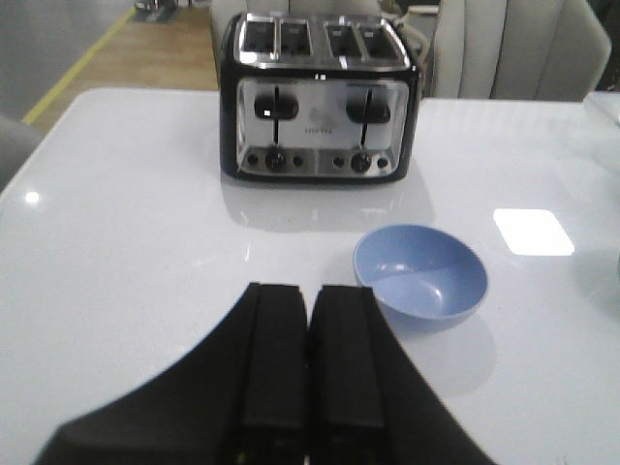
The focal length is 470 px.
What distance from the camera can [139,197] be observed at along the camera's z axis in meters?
0.630

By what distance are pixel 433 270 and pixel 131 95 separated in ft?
2.063

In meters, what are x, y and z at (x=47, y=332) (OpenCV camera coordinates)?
(-0.251, 0.116, 0.458)

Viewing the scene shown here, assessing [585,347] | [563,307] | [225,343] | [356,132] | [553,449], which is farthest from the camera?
[356,132]

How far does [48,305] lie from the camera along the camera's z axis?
0.483m

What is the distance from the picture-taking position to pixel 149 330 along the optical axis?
466mm

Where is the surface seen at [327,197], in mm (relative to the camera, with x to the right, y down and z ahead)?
(24, -19, 656)

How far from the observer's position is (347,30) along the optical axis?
69.7cm

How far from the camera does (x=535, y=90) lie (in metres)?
1.372

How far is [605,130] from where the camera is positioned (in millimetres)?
856

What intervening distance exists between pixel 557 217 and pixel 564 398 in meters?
0.289

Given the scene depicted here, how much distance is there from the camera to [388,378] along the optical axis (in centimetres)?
8.2

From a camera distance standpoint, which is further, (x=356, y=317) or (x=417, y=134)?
(x=417, y=134)

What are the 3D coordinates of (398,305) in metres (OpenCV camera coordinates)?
(0.094, 0.101, 0.507)

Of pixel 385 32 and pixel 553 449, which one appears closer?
pixel 553 449

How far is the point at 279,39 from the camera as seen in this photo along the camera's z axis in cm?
64.4

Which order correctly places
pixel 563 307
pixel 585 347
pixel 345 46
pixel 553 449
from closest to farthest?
pixel 553 449, pixel 585 347, pixel 563 307, pixel 345 46

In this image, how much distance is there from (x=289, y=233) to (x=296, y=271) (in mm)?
66

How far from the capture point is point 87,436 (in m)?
0.060

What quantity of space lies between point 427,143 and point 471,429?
0.487 meters

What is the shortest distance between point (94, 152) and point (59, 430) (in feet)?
2.343

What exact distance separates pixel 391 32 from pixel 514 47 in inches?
32.40
